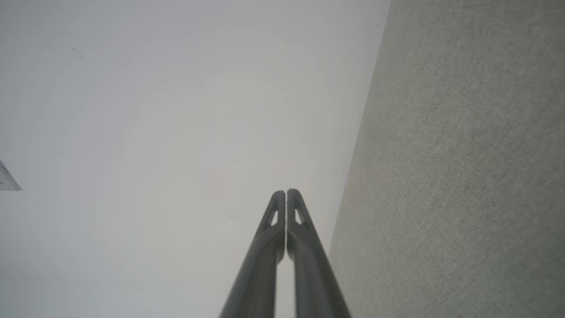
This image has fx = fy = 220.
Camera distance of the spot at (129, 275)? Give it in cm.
82.0
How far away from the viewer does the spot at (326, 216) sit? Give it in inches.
29.5
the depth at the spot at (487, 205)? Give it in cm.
13.8
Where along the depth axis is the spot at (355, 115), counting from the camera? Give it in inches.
22.8
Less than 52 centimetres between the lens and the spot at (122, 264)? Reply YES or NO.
NO
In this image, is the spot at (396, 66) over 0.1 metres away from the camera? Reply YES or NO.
YES
